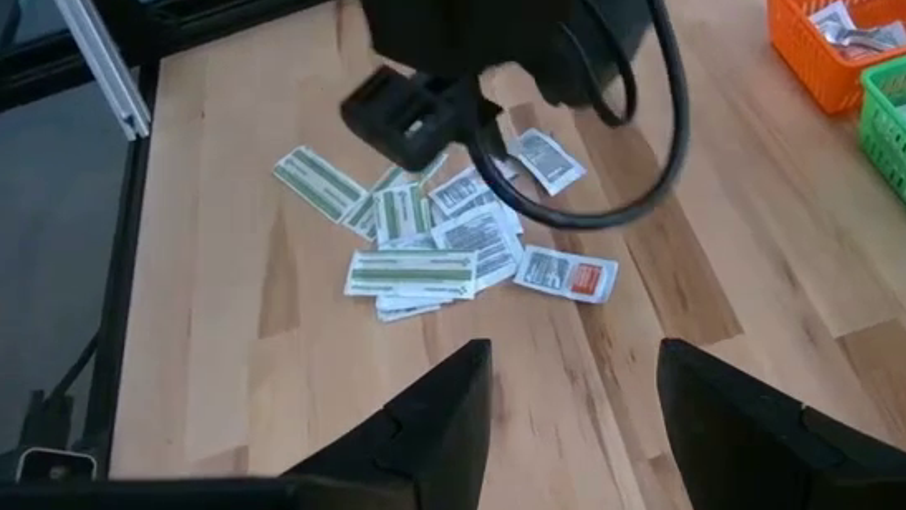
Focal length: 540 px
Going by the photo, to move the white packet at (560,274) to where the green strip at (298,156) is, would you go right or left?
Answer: left
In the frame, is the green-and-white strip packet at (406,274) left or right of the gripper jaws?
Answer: left
